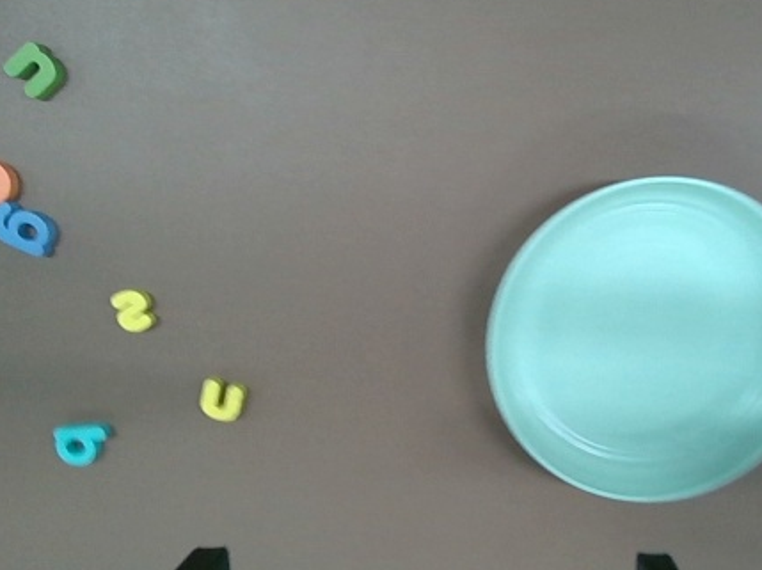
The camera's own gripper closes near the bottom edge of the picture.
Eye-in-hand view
the green plate seen at column 658, row 341 distance along gripper axis: 0.264 metres.
left or right from the jaws to the green plate seen at column 658, row 341: Right.
the green plate seen at column 658, row 341 height off gripper centerline, wrist view: Up: 0.014 metres.
